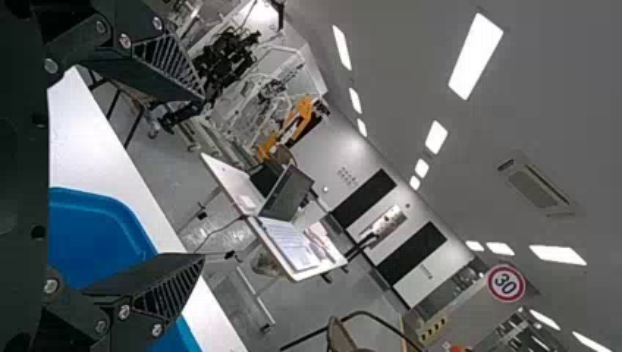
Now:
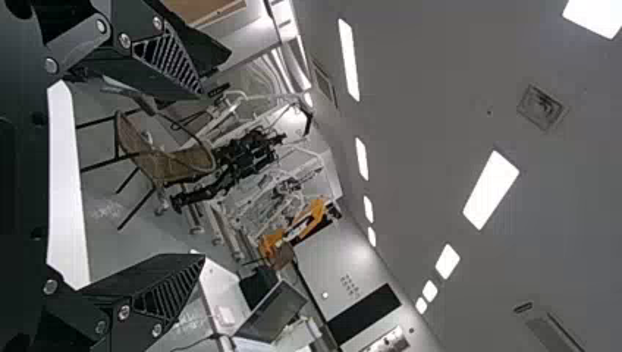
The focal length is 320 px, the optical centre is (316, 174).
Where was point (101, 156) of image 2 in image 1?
hidden
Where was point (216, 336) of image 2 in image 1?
[244, 217]
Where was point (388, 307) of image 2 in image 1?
[384, 189]
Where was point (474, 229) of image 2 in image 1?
[460, 100]
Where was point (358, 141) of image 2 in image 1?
[336, 29]
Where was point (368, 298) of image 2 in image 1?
[366, 185]
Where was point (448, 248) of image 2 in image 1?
[435, 125]
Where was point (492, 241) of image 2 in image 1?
[479, 108]
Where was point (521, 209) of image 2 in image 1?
[505, 71]
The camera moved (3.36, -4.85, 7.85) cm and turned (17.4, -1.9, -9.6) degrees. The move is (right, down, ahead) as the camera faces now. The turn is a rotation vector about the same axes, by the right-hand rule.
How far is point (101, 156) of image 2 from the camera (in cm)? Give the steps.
Match in image 1: hidden, so can't triangulate
Depth ~ 243.0 cm
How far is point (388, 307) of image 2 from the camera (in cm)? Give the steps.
Match in image 1: (384, 189)
Lens distortion: small
Corrected for the turn = (384, 189) rotated by (-17.4, 1.9, 9.6) degrees = (388, 304)
Parallax in y = 304 - 307 = -3 px, too small to triangulate
Depth ~ 747.3 cm
